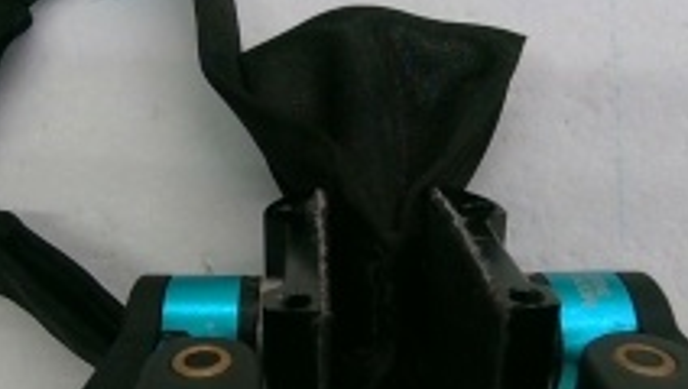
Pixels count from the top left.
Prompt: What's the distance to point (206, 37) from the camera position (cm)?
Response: Its depth is about 10.6 centimeters.

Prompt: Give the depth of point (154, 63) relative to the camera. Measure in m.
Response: Roughly 0.133 meters.

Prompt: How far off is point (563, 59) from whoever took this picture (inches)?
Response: 5.0 inches.

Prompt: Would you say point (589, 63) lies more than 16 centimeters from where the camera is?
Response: no

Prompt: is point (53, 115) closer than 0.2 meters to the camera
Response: yes

